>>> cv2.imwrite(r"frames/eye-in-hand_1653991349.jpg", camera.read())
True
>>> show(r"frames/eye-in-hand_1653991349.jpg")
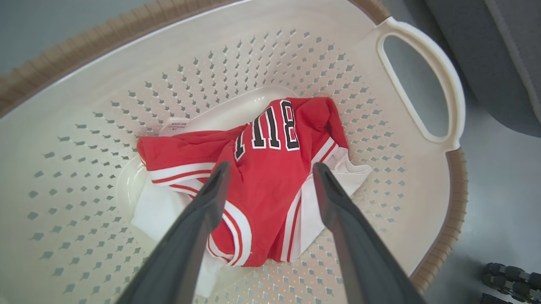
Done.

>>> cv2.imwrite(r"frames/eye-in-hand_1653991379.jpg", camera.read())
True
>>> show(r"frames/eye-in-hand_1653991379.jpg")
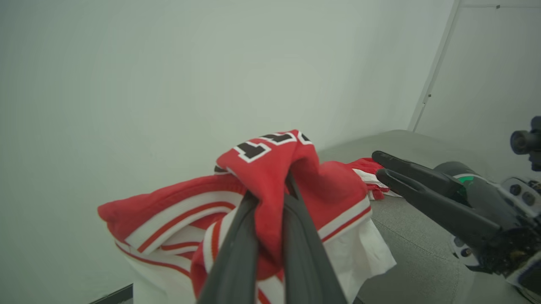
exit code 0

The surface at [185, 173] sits 53.3 cm from the camera.
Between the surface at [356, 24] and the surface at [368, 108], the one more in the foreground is the surface at [356, 24].
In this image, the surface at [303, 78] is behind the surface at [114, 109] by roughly 29.7 cm.
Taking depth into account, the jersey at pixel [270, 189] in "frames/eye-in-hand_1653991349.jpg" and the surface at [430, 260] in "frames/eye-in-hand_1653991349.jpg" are 13.1 cm apart.
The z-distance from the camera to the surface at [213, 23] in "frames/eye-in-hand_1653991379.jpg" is 41.9 cm.
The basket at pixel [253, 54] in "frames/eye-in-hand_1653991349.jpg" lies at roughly 21.6 cm from the camera.
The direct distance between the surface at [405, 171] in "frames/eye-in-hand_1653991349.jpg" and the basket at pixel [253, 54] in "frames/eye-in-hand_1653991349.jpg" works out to 19.6 cm.
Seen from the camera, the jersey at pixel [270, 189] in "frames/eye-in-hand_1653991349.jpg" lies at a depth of 18.8 cm.
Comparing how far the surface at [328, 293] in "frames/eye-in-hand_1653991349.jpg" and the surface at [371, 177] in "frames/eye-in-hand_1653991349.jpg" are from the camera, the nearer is the surface at [328, 293] in "frames/eye-in-hand_1653991349.jpg".
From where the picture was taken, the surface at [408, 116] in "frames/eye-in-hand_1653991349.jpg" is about 18.3 cm away.
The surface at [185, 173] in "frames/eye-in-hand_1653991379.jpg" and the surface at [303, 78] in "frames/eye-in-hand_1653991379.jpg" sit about 47.6 cm from each other.
